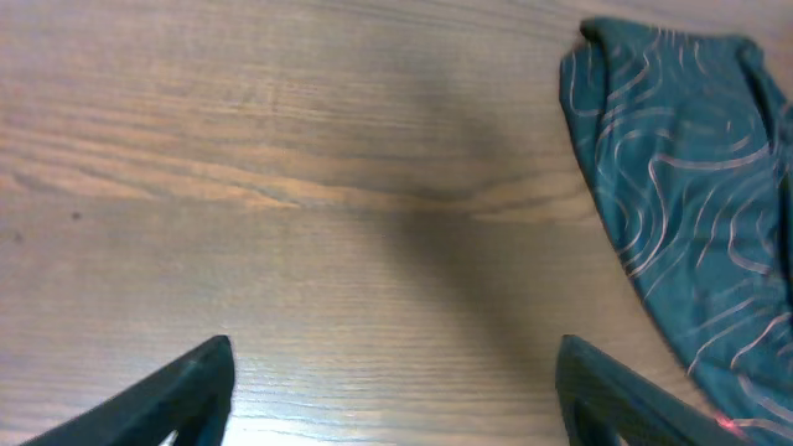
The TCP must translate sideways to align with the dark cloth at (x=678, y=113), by 0.236 m to the right.
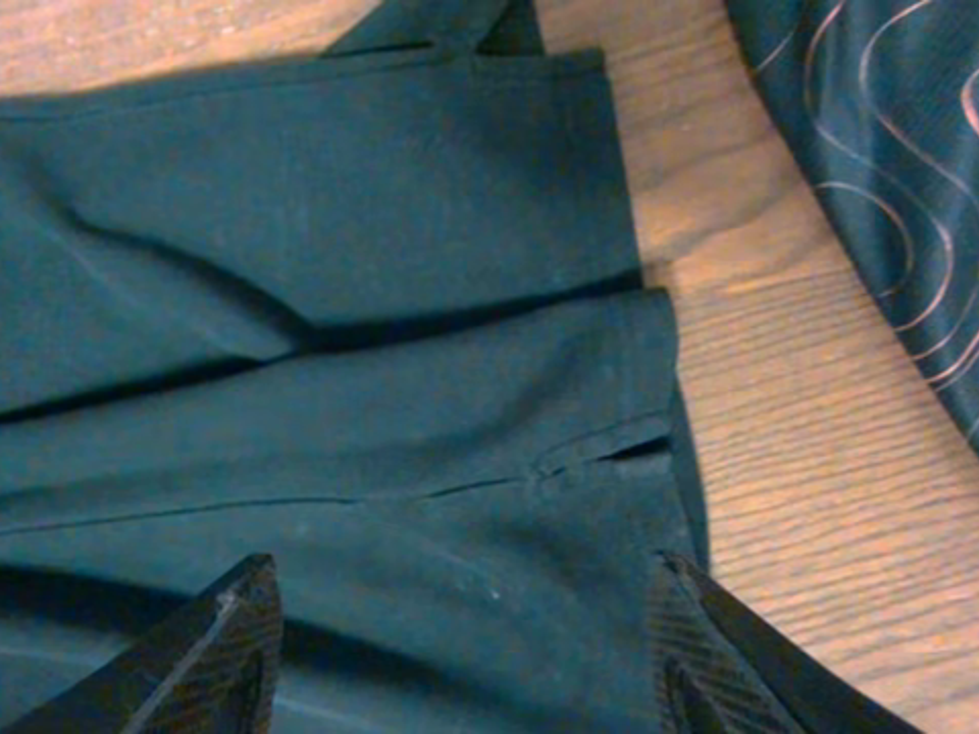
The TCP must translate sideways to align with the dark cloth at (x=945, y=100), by 0.141 m to the right.
